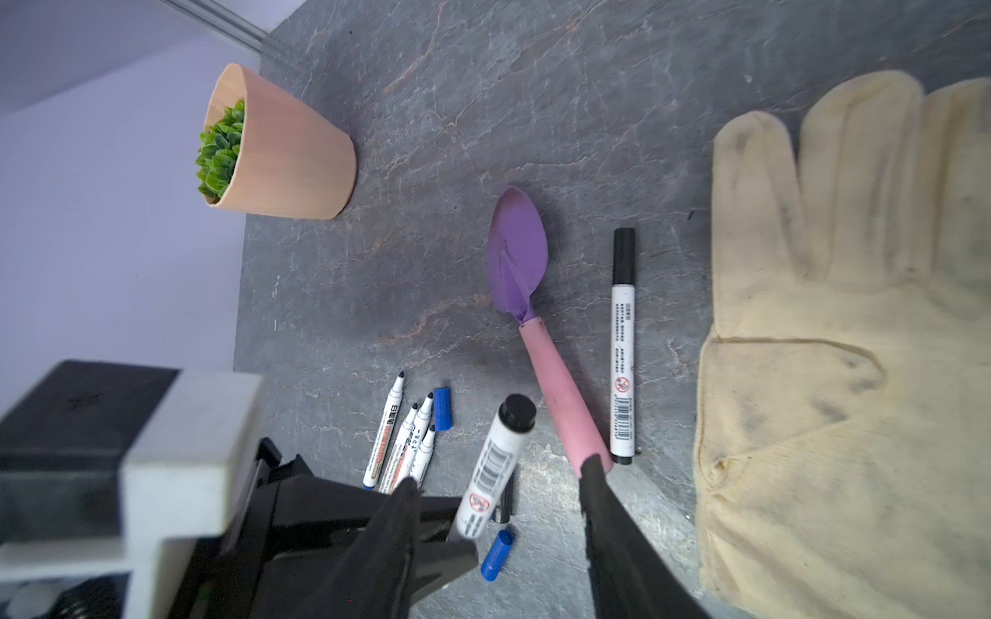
Operator: Determine which of the pink handle at (579, 435) and the black cap at (624, 237) is closer to the gripper's fingertips and name it.
Robot: the pink handle
Operator: In this view, are the fingertips located to the left of the purple trowel at (517, 239)?
Robot: yes
Operator: In image coordinates, must the pink handle at (579, 435) move up or down to reach the purple trowel at (517, 239)?
Robot: up
Operator: camera frame: the location of the purple trowel at (517, 239) relative to the blue cap at (500, 549), as left/right, up/down, forward/back distances?
Robot: right: 0.5 in, up: 8.5 in and back: 0.5 in
